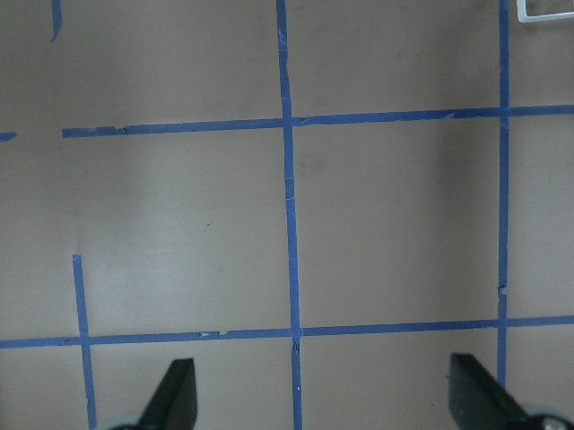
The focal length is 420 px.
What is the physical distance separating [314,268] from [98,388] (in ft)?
0.966

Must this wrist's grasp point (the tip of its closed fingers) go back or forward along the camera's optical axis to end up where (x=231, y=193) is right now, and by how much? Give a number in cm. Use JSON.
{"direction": "forward", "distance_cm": 31.0}

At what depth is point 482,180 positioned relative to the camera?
1.528ft

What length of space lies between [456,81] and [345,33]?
0.433 feet

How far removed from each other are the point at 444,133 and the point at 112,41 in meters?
0.378

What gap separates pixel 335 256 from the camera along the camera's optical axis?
47.6cm

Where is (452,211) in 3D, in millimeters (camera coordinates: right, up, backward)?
(184, 4, -469)

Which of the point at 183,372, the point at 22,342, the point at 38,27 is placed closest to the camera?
the point at 183,372

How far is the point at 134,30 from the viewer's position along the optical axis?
0.453 metres

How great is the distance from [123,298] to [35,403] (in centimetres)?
17.2

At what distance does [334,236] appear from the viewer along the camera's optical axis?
18.64 inches

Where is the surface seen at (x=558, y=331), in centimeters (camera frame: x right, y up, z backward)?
(31.3, -13.6, -48.2)

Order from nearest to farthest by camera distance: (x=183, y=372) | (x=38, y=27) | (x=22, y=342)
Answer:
(x=183, y=372) < (x=38, y=27) < (x=22, y=342)

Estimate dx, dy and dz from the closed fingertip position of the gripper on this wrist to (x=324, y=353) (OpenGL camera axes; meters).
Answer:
(0.029, -0.104, -0.327)

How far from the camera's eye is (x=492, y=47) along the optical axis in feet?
1.480

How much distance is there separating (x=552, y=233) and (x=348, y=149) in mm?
251

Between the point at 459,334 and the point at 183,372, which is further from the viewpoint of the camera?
the point at 459,334

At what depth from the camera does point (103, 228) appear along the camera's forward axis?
18.71 inches

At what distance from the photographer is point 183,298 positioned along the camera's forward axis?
48.2 centimetres

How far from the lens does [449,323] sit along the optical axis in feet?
1.582

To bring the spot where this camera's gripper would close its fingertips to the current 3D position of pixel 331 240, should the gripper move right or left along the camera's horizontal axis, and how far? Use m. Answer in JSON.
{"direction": "right", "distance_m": 0.037}

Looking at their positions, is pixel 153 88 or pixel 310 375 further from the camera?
pixel 310 375

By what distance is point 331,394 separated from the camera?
492 millimetres

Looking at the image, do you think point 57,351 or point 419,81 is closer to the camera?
point 419,81

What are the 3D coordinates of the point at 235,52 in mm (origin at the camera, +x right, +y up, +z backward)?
(-58, 178, -455)

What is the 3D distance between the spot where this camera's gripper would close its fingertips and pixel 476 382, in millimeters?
58

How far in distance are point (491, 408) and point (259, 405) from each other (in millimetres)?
428
